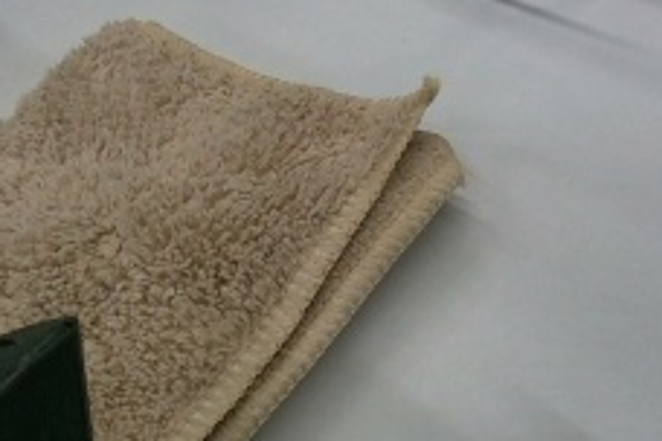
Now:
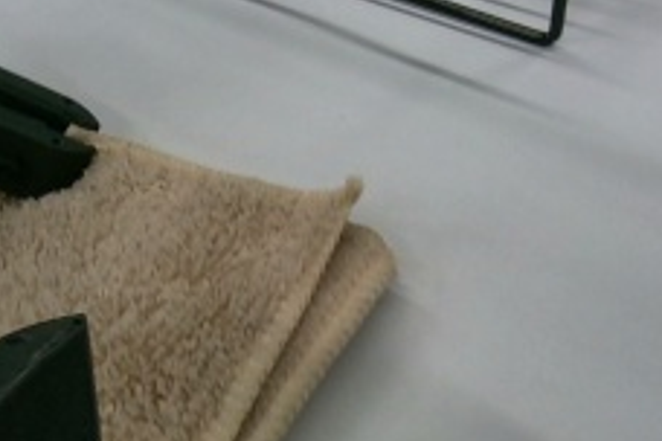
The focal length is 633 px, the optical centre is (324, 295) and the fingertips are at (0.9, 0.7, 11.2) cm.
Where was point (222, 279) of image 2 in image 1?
[289, 172]
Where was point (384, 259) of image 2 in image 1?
[452, 164]
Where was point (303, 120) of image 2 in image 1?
[368, 40]
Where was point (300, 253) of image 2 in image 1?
[369, 153]
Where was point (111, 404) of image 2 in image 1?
[172, 288]
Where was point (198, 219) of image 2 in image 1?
[265, 118]
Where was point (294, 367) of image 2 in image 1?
[359, 259]
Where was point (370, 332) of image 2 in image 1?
[436, 230]
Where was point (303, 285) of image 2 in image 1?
[373, 181]
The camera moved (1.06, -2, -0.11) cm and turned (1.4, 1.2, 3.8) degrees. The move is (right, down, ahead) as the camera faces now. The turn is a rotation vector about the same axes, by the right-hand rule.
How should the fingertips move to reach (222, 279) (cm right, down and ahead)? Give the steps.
Match in image 1: (289, 172)
Lens distortion: small
With the camera's turn undone = (289, 172) rotated by (-1.4, -1.2, -3.8) degrees = (268, 191)
Parallax in y = 191 − 279 = -88 px
Pixels from centre = 191 − 295 = -104 px
Depth = (focal length × move down − pixels from centre × move ahead) ÷ parallax = (633 × (-2) − (-104) × (-0.11)) ÷ (-88) = (-1266 − 11.44) ÷ (-88) = -1277.44 ÷ (-88) = 14.5 cm
Right of the camera = (x − centre x) × depth ÷ focal length = (222 − 324) × 14.5 ÷ 633 = -2.3 cm
Down from the camera = (y − centre y) × depth ÷ focal length = (279 − 295) × 14.5 ÷ 633 = -0.4 cm
From the fingertips = (right, down, depth) − fingertips = (-2.3, -0.4, 14.5) − (0.9, 0.7, 11.2) = (-3.2, -1.1, 3.3) cm
Would closing now pinch that exact spot? no
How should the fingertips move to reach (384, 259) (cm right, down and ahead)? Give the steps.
Match in image 1: (452, 164)
Lens distortion: small
With the camera's turn undone = (452, 164) rotated by (-1.4, -1.2, -3.8) degrees = (429, 173)
Parallax in y = 173 − 259 = -86 px
Pixels from centre = 173 − 295 = -122 px
Depth = (focal length × move down − pixels from centre × move ahead) ÷ parallax = (633 × (-2) − (-122) × (-0.11)) ÷ (-86) = (-1266 − 13.42) ÷ (-86) = -1279.42 ÷ (-86) = 14.9 cm
Right of the camera = (x − centre x) × depth ÷ focal length = (384 − 324) × 14.9 ÷ 633 = 1.4 cm
Down from the camera = (y − centre y) × depth ÷ focal length = (259 − 295) × 14.9 ÷ 633 = -0.8 cm
From the fingertips = (right, down, depth) − fingertips = (1.4, -0.8, 14.9) − (0.9, 0.7, 11.2) = (0.5, -1.5, 3.7) cm
Would closing now pinch that exact spot? no
